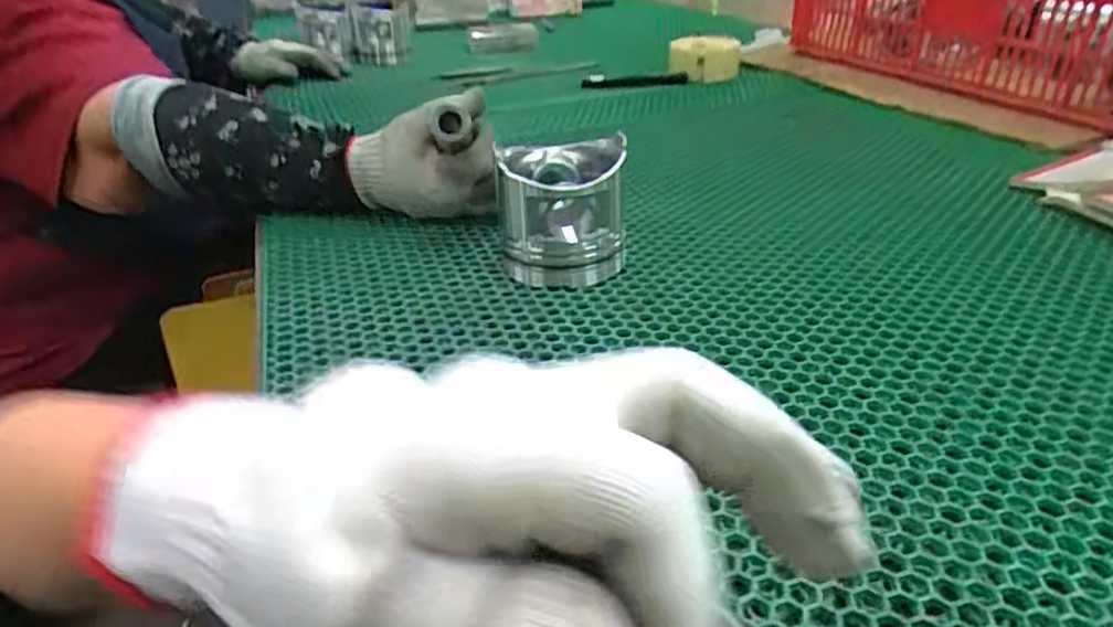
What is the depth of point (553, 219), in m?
0.468
